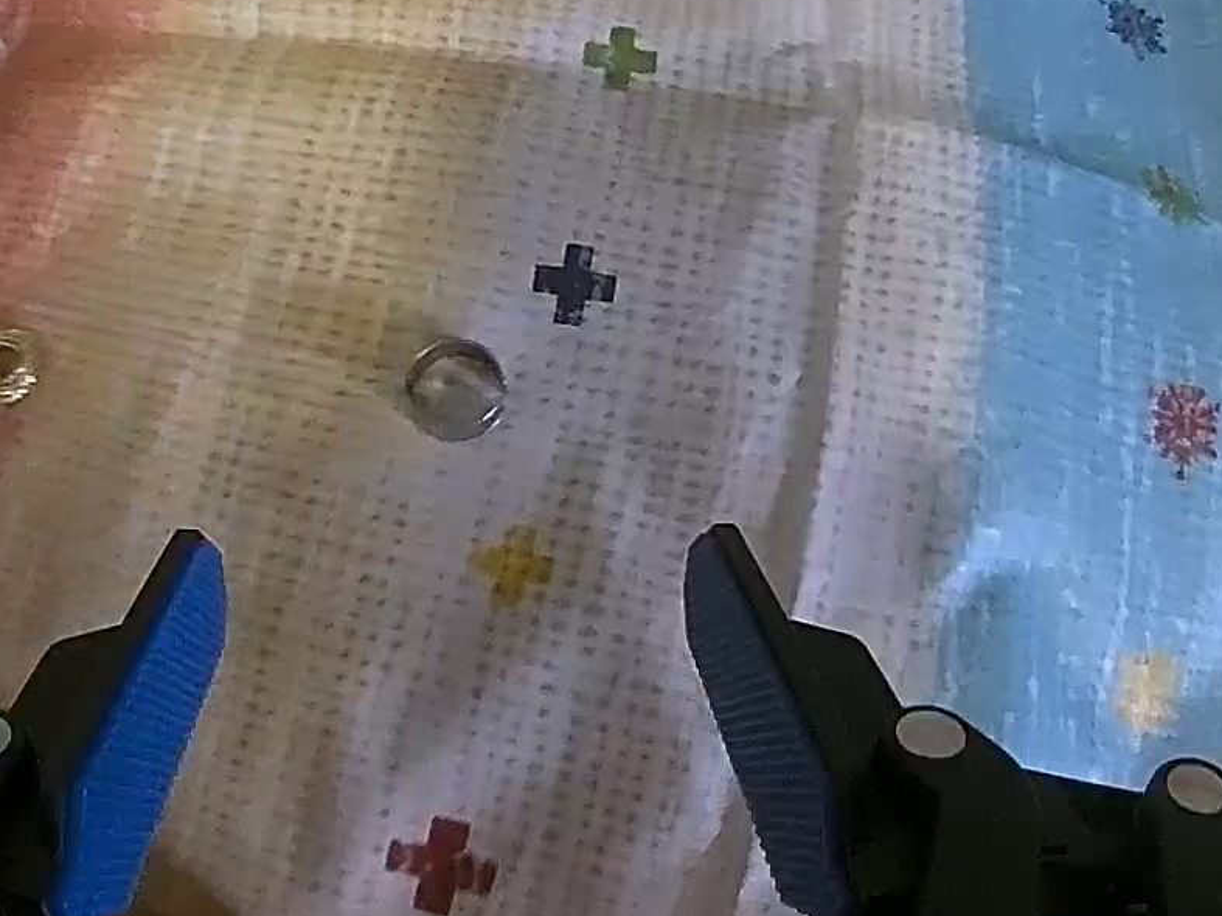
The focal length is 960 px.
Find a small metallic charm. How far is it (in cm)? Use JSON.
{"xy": [451, 388], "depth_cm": 18.6}
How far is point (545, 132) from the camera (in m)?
0.204
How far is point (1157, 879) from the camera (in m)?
0.053
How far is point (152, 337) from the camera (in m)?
0.199
